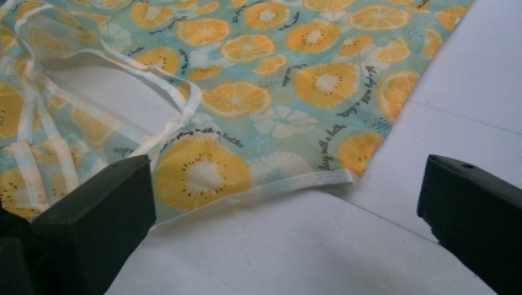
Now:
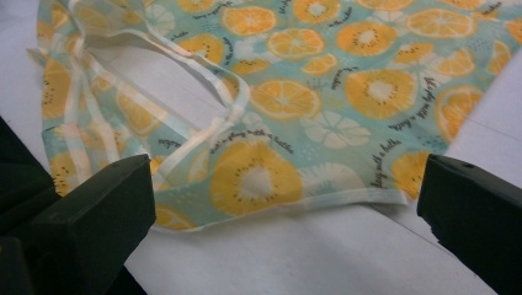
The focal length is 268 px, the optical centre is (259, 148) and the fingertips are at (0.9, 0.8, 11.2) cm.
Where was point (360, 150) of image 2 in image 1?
[306, 137]
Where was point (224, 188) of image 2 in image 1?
[172, 184]
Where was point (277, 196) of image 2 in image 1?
[226, 186]
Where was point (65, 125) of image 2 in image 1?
[16, 144]
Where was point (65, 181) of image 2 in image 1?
[13, 196]
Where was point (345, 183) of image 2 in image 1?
[293, 169]
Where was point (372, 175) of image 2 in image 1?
[319, 159]
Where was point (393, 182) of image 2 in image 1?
[338, 163]
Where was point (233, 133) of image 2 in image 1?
[181, 132]
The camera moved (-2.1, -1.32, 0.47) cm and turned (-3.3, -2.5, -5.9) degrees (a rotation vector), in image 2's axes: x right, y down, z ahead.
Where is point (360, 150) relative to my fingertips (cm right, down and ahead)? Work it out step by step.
Same point in image 1: (306, 137)
Lens distortion: small
Without the rotation = (306, 137) rotated by (3.3, 2.5, 5.9) degrees = (320, 127)
Parallax in x = 320 - 360 = -40 px
Pixels from centre = 320 - 259 = 61 px
Depth = (focal length · move right - pixels from centre · move ahead) / parallax = (268 · (-2.1) - 61 · 0.47) / (-40) = (-562.8 - 28.67) / (-40) = -591.47 / (-40) = 14.8 cm
Right of the camera = (x - centre x) · depth / focal length = (360 - 259) · 14.8 / 268 = 5.6 cm
Down from the camera = (y - centre y) · depth / focal length = (150 - 148) · 14.8 / 268 = 0.1 cm
From the fingertips = (right, down, depth) - fingertips = (5.6, 0.1, 14.8) - (0.9, 0.8, 11.2) = (4.7, -0.7, 3.6) cm
Would the fingertips close on that exact spot? no
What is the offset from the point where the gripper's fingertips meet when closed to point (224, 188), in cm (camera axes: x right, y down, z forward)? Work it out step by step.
Same point in image 1: (172, 184)
Lens distortion: small
Without the rotation = (172, 184) rotated by (3.3, 2.5, 5.9) degrees = (183, 160)
Parallax in x = 183 - 224 = -41 px
Pixels from centre = 183 - 259 = -76 px
Depth = (focal length · move right - pixels from centre · move ahead) / parallax = (268 · (-2.1) - (-76) · 0.47) / (-41) = (-562.8 - (-35.72)) / (-41) = -527.08 / (-41) = 12.9 cm
Right of the camera = (x - centre x) · depth / focal length = (224 - 259) · 12.9 / 268 = -1.7 cm
Down from the camera = (y - centre y) · depth / focal length = (188 - 148) · 12.9 / 268 = 1.9 cm
From the fingertips = (right, down, depth) - fingertips = (-1.7, 1.9, 12.9) - (0.9, 0.8, 11.2) = (-2.6, 1.1, 1.7) cm
Would the fingertips close on that exact spot? maybe
